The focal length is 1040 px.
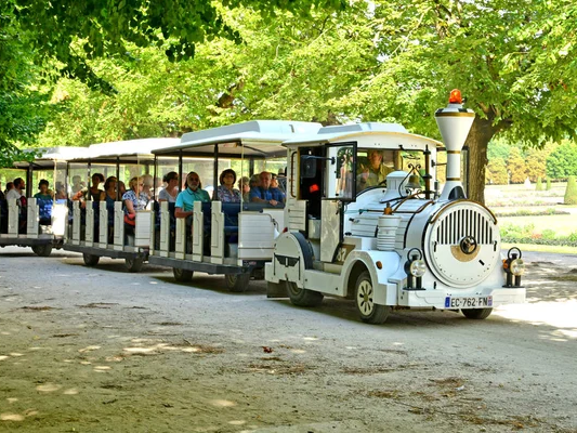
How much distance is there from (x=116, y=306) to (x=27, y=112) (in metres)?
9.85

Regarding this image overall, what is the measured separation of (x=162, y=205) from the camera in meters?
20.6

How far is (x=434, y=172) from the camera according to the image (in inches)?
600

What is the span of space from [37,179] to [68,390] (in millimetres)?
21954

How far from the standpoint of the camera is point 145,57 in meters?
34.2

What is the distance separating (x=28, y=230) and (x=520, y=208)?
102ft

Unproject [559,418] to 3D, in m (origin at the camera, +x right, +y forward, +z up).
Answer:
(1.98, 7.58, -1.48)

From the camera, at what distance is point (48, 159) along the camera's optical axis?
27892 mm

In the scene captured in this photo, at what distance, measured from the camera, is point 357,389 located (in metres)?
8.68

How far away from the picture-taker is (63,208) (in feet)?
90.3

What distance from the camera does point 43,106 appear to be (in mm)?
26000

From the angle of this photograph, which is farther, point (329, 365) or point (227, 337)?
point (227, 337)

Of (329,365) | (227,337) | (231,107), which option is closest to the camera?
(329,365)

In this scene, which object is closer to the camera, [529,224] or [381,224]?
[381,224]

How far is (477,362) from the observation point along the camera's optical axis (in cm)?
1015

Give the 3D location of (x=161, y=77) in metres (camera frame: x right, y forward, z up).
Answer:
(-4.29, 35.14, 4.71)

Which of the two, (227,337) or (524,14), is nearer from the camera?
(227,337)

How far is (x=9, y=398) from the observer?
8.17 metres

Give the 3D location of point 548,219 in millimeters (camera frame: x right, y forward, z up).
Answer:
(11455, 45689, -119)

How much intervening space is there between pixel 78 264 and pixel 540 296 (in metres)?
12.2

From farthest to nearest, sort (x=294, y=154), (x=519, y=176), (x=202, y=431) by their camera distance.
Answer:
(x=519, y=176) > (x=294, y=154) > (x=202, y=431)

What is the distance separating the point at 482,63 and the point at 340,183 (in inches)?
397

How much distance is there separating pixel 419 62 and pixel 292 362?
17.1m
